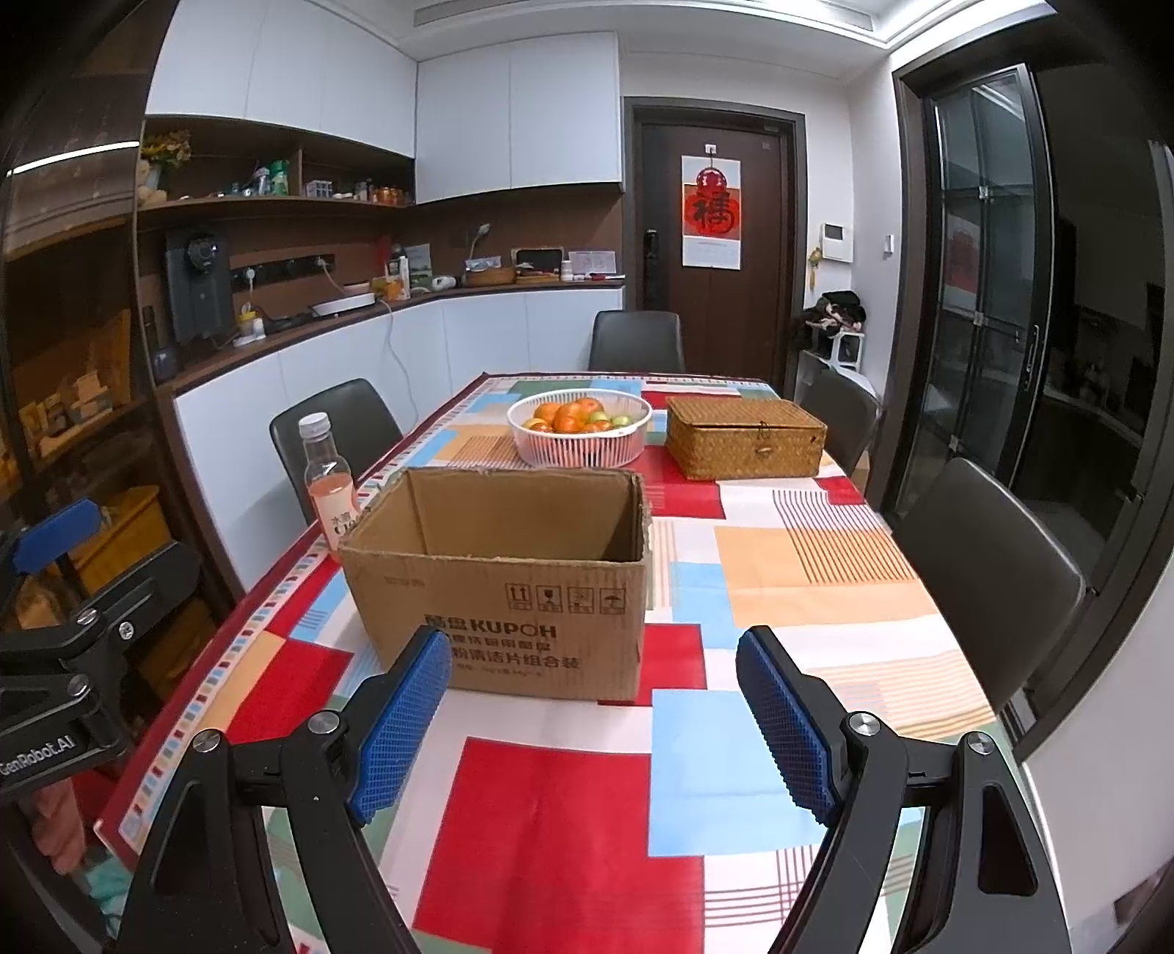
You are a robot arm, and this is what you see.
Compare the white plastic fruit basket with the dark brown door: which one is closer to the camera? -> the white plastic fruit basket
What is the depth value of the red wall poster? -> about 79.9in
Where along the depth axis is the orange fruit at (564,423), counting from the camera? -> about 28.3in
